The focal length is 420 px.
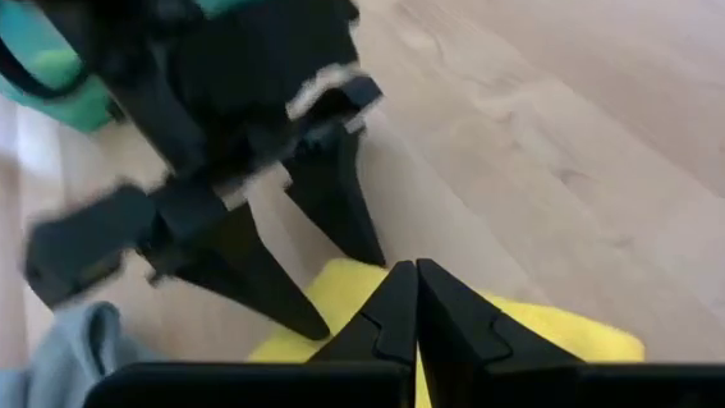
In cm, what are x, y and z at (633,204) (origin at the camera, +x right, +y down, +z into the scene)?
(13.3, 0.0, 19.9)

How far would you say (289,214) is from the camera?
26.1cm

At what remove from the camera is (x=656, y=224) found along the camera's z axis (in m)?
0.192

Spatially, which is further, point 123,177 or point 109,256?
point 123,177

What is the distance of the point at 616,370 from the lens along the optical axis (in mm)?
34

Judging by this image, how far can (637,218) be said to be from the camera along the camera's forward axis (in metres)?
0.196

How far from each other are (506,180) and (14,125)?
18.48 inches

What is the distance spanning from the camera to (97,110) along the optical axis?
14.18 inches

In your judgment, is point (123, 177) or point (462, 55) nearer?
point (462, 55)

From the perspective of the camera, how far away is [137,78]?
16.7 cm

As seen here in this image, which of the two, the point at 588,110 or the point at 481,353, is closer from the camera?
the point at 481,353

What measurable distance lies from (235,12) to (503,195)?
0.157 m

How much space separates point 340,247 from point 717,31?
0.805ft

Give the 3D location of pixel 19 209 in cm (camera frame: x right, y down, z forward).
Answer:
(-28.6, 0.4, 34.8)

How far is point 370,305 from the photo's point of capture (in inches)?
3.04

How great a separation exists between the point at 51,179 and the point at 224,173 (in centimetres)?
26.6

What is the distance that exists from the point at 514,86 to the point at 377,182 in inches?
4.09

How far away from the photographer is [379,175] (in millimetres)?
254

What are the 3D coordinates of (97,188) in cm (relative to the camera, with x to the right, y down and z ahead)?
(-21.0, -1.2, 33.0)

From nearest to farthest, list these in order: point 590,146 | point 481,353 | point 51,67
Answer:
point 481,353
point 590,146
point 51,67

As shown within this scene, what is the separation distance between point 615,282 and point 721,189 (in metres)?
0.068

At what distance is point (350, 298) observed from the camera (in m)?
0.206

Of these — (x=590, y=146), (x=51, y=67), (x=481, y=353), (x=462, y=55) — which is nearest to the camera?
(x=481, y=353)
